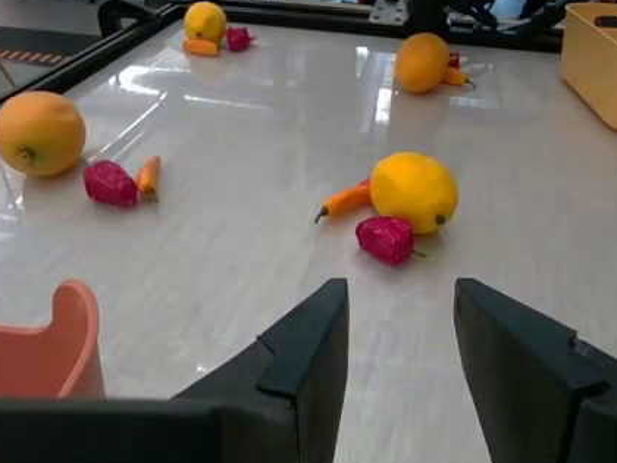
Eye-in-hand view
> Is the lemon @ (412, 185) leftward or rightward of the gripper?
right
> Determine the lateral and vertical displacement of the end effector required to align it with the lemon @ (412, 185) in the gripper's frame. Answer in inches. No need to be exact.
right: 1 inch and down: 1 inch
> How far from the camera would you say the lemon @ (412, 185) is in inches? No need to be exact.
roughly 12 inches
